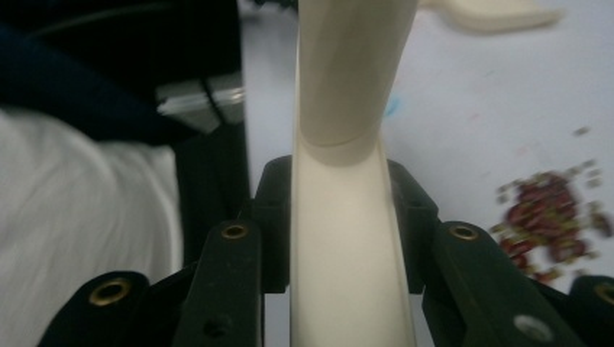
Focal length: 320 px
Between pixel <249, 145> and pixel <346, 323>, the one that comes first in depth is pixel <346, 323>.
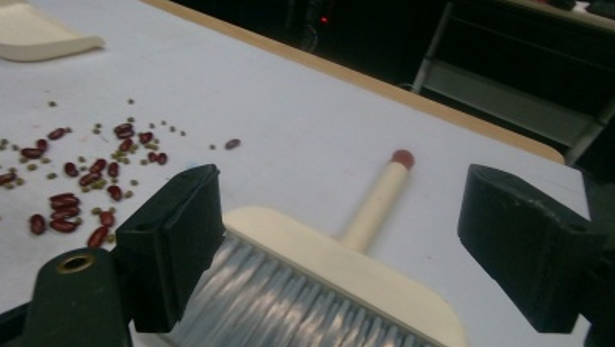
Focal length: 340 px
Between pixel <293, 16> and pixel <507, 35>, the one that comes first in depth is pixel <507, 35>.
